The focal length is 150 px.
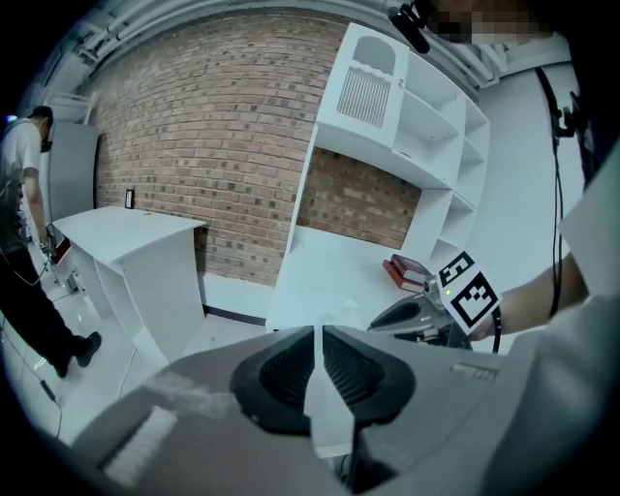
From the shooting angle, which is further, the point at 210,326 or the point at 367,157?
the point at 210,326

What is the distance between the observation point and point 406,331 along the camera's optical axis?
6.59 inches

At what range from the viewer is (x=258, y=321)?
102.6cm

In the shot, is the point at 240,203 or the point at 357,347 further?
the point at 240,203

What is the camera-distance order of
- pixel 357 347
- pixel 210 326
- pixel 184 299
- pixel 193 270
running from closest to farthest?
1. pixel 357 347
2. pixel 184 299
3. pixel 193 270
4. pixel 210 326

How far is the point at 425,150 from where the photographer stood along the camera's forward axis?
64.9 cm

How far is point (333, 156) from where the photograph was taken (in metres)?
0.72

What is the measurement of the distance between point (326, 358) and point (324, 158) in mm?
864

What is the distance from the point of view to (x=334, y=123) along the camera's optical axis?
406mm

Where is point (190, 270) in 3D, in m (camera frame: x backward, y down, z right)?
(-0.711, 0.117, -0.733)

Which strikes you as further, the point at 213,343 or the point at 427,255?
the point at 213,343

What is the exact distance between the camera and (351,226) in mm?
876

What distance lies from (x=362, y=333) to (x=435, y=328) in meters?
0.15

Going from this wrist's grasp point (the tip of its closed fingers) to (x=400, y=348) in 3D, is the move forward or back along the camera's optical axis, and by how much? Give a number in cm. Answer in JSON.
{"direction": "back", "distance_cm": 4.9}

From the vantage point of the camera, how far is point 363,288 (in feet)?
1.57

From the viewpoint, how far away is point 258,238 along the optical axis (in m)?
0.86

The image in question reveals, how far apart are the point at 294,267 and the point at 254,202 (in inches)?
20.45

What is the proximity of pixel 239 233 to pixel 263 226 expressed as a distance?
16.5 cm

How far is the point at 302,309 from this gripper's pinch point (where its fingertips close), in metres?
0.22

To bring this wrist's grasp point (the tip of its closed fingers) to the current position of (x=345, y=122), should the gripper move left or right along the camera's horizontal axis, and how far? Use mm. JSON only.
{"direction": "right", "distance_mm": 104}

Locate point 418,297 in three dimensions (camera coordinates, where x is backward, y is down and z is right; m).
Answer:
(-0.202, 0.077, 0.173)

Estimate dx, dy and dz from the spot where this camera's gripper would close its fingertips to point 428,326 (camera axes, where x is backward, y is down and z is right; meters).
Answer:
(-0.041, 0.048, 0.146)

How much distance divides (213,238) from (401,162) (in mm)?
1115

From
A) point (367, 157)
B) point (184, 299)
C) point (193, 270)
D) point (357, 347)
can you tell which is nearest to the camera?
point (357, 347)

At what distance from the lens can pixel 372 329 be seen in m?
0.21

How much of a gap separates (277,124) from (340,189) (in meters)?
0.51

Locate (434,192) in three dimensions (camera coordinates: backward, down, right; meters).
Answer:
(-0.640, -0.329, 0.674)
